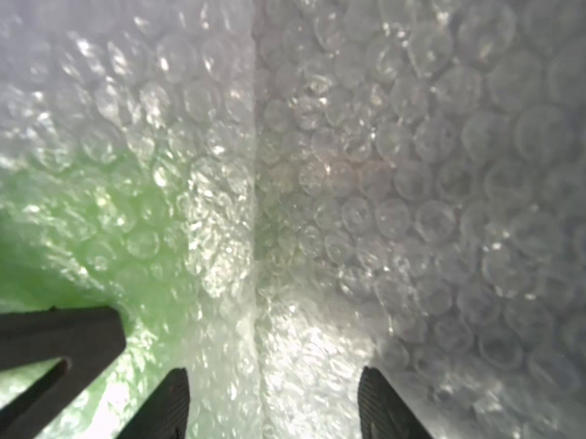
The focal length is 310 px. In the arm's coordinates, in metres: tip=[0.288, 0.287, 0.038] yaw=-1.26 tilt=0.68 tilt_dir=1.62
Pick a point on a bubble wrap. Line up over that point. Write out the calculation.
Bubble wrap: pixel (350, 154)
Where the gripper would land: (304, 355)
Offset right in the picture ~ 0.009 m
Offset up in the picture ~ 0.065 m
Picture right, in the arm's axes = (cos(yaw), sin(yaw)) = (cos(-1.26), sin(-1.26)) = (0.306, -0.952)
Picture up, in the arm's axes = (-sin(yaw), cos(yaw)) = (0.952, 0.306)
Move = offset right * picture right + offset up * picture up = 0.009 * (0.306, -0.952) + 0.065 * (0.952, 0.306) = (0.065, 0.011) m
New position = tip + move = (0.288, 0.287) + (0.065, 0.011) = (0.353, 0.298) m
Distance to move = sqrt(0.065**2 + 0.011**2) = 0.066 m
Lined up already (within 0.02 m)? 0.066 >= 0.02, so no
